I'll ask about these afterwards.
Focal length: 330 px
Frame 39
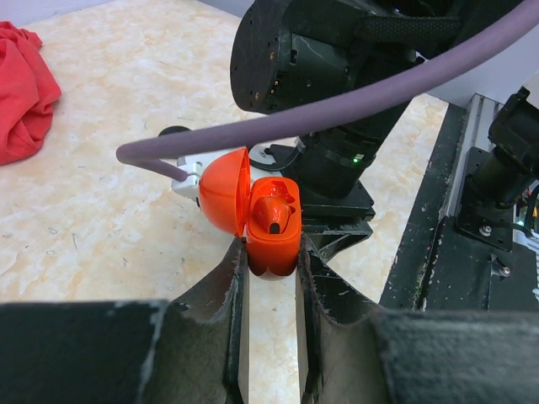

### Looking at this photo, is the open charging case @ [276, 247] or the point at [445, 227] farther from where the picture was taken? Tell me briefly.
It's the point at [445, 227].

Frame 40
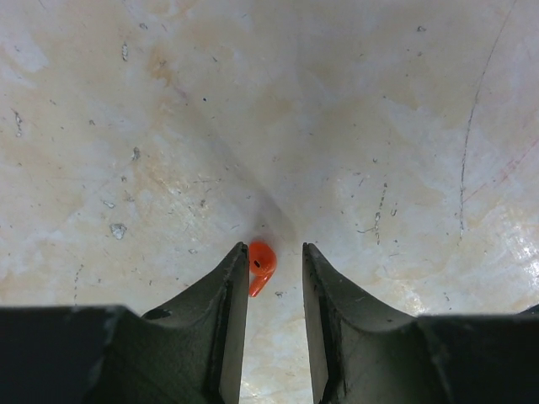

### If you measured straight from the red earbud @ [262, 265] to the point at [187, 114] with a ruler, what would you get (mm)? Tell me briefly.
Looks like 79mm.

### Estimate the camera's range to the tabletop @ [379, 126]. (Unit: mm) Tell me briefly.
140mm, roughly.

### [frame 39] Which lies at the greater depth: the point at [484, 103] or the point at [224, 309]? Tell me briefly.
The point at [484, 103], it's more distant.

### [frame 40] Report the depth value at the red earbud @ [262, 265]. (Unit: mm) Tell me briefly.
It's roughly 164mm from the lens.

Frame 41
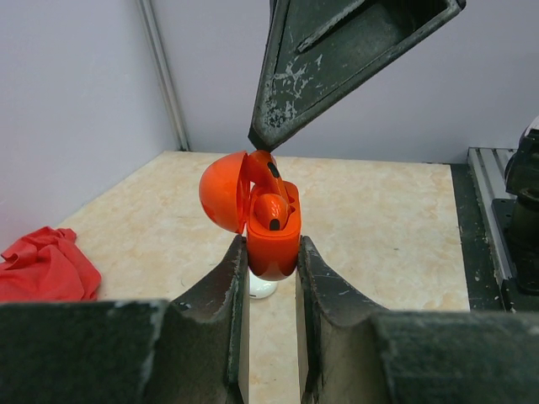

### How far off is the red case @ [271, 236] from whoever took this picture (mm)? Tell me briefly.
113mm from the camera.

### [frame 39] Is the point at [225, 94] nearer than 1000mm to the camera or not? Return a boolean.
True

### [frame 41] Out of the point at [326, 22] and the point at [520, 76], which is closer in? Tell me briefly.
I'd say the point at [326, 22].

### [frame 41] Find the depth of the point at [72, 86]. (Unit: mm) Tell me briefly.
Estimated at 633mm.

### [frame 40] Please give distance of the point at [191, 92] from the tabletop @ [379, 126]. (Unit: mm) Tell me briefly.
Around 81mm, point to point.

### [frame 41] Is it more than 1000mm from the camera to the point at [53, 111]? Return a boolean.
False

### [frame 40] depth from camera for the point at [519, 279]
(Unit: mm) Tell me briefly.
Close to 170mm.

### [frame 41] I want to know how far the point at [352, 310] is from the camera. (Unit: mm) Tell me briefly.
Looks like 70mm.

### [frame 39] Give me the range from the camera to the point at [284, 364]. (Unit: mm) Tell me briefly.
Its depth is about 277mm.

